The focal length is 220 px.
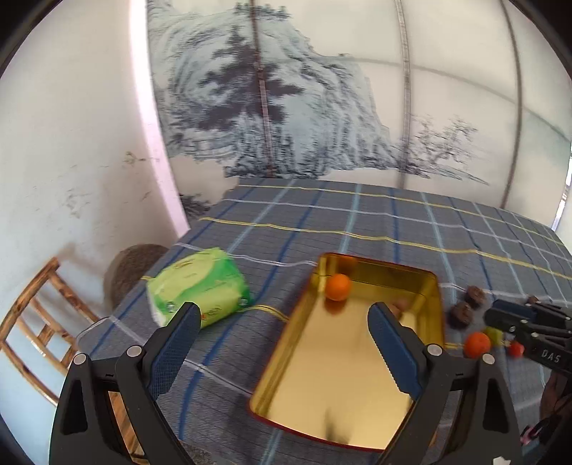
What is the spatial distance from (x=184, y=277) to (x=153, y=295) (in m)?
0.060

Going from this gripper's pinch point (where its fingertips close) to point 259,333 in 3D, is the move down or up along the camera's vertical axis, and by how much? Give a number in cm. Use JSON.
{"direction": "down", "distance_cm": 7.4}

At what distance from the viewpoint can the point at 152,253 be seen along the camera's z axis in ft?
2.895

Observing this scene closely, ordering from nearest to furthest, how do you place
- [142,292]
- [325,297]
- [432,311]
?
[432,311], [325,297], [142,292]

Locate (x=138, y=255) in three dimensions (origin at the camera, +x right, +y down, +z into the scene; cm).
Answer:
(-63.6, 5.1, 80.4)

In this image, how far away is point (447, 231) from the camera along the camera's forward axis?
1.360ft

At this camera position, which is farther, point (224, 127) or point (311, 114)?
point (224, 127)

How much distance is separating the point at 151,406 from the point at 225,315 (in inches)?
9.77

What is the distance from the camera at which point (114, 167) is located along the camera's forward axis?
668 mm

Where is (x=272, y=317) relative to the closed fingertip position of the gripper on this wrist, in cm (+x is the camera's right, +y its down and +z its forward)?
(-1.5, 5.9, 13.7)

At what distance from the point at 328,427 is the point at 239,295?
19.7 centimetres

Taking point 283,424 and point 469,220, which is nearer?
point 283,424

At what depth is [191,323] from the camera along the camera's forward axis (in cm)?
9.5

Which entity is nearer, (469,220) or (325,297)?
(325,297)

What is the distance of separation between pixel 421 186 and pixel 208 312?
0.809 metres

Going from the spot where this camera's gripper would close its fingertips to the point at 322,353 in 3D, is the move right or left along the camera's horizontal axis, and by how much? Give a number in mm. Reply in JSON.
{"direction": "right", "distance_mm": 46}

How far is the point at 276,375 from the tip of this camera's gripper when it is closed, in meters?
0.139

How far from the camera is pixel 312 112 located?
25.44 inches

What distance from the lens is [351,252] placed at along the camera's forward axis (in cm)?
38.6

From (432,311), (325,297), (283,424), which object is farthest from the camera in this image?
(325,297)

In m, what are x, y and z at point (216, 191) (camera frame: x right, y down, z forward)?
(-0.302, -0.228, 0.921)

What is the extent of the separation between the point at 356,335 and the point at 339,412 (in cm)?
10.4

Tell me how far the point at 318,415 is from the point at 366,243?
0.311 meters

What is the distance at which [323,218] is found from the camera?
49.0cm

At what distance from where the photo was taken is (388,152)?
669 millimetres

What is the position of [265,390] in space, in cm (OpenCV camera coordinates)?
(-1.9, 14.6, 18.3)

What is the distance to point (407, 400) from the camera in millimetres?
171
